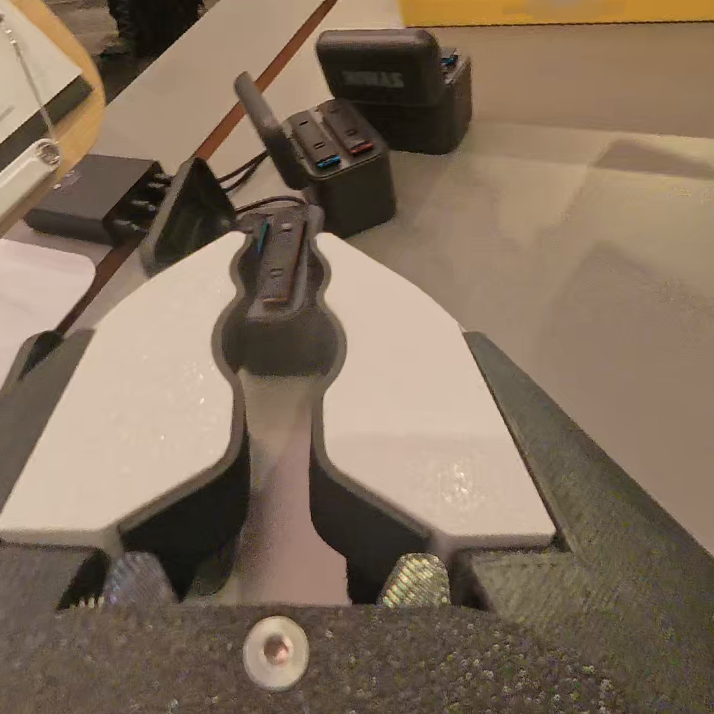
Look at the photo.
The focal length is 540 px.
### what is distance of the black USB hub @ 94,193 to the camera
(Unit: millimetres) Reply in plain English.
Maybe 355mm.

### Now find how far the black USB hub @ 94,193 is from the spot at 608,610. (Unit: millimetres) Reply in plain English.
Best guess: 390mm.

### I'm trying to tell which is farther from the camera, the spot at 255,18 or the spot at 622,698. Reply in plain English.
My answer is the spot at 255,18.

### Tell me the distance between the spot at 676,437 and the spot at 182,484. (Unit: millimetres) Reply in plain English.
I get 216mm.

